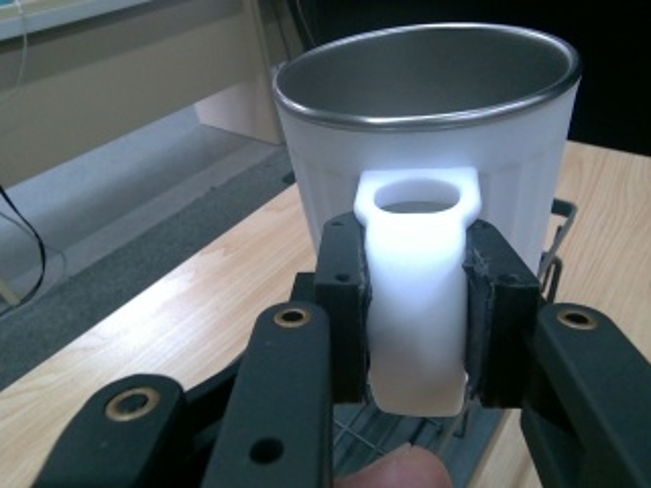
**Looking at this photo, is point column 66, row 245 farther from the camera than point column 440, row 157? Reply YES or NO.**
YES

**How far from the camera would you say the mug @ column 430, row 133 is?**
10 cm

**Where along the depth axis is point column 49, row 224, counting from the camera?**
174 cm

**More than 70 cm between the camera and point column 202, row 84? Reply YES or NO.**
YES

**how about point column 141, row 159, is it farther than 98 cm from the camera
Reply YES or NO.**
YES

